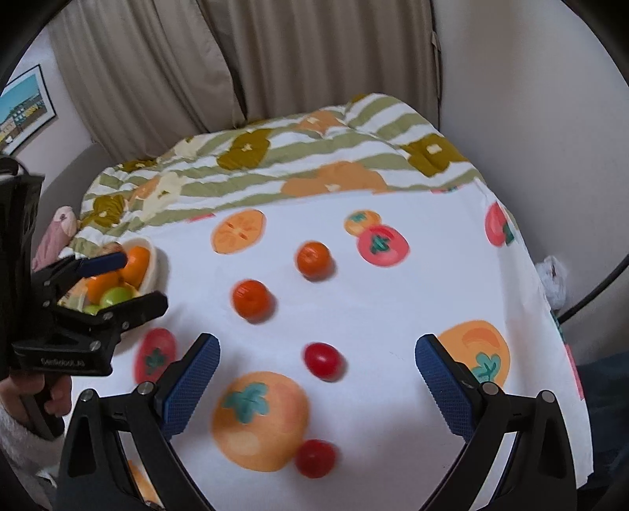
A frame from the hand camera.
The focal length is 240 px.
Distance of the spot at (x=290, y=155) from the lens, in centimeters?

From where the picture was taken, the spot at (x=290, y=155) is about 74.0 cm away.

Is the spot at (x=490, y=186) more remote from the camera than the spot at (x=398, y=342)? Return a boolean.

True

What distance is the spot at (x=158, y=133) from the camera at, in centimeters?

The spot at (x=158, y=133) is at a depth of 111.4 cm.

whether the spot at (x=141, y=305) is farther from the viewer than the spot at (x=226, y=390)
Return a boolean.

False

